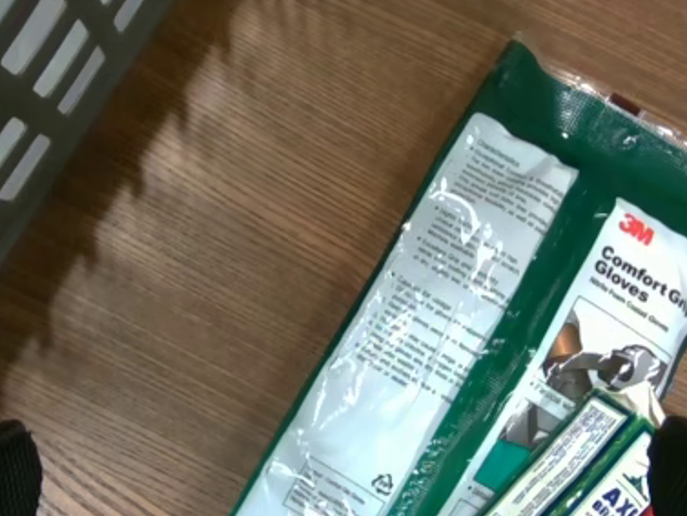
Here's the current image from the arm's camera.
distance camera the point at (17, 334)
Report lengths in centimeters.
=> roughly 25.3cm
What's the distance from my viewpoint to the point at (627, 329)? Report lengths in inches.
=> roughly 9.5in
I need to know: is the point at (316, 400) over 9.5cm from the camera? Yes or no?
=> yes
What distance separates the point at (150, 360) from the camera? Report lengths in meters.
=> roughly 0.253m
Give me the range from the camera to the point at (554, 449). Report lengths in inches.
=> roughly 8.8in
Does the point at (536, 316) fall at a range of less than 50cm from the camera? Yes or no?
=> yes
